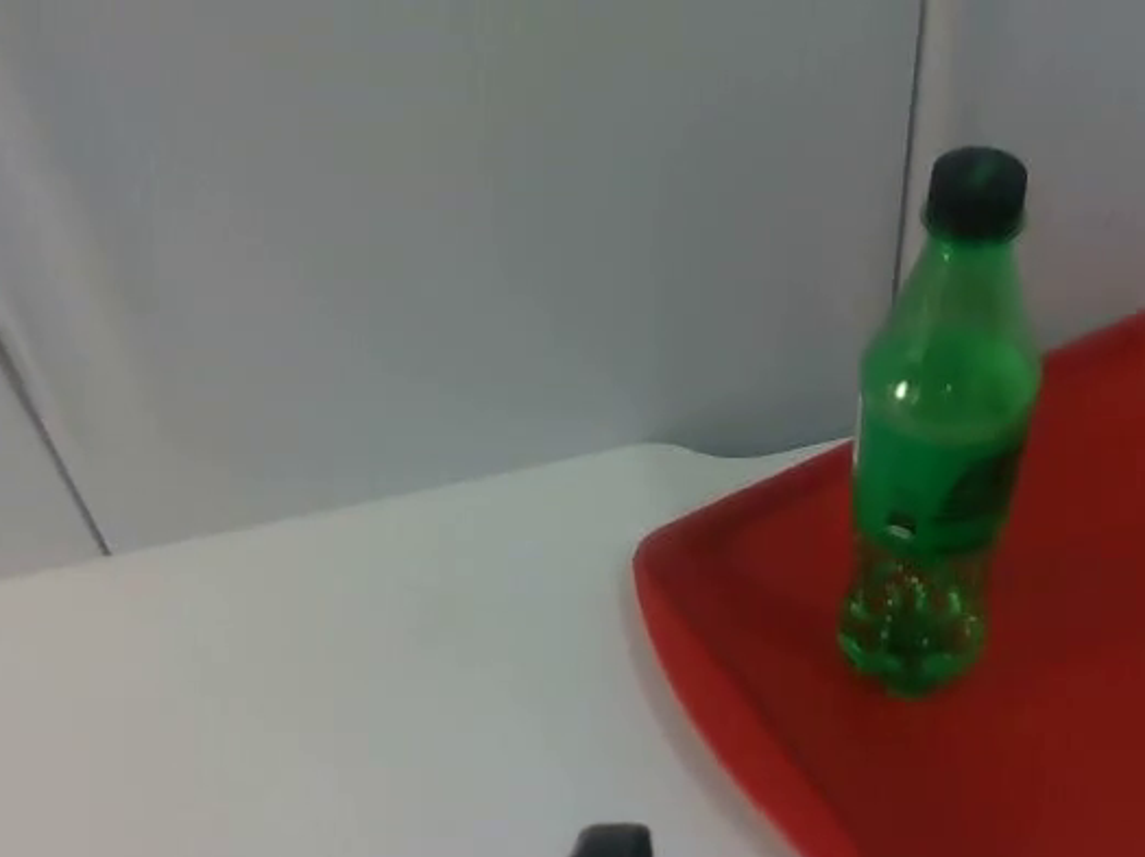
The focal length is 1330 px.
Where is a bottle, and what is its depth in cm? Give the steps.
Location: (951, 369)
Endpoints: (862, 402), (1024, 438)
Apparent span = √((1024 - 862)² + (438 - 402)²) = 166 px
Actual span ≈ 5.7 cm
Depth = focal length · actual span / apparent span = 1330 · 5.7 / 166 = 45.7 cm
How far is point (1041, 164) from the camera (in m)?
0.625
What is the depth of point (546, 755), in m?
0.556
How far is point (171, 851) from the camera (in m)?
0.529
